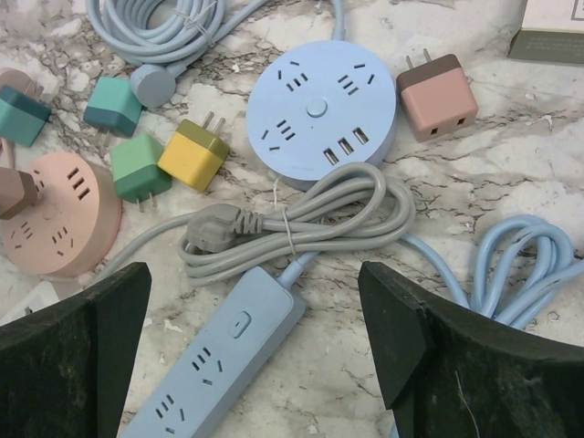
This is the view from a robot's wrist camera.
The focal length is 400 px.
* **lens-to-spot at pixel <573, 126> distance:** 10.4 in
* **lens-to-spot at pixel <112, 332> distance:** 4.3 in
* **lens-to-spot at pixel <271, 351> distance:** 10.4 in
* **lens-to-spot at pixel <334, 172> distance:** 10.3 in
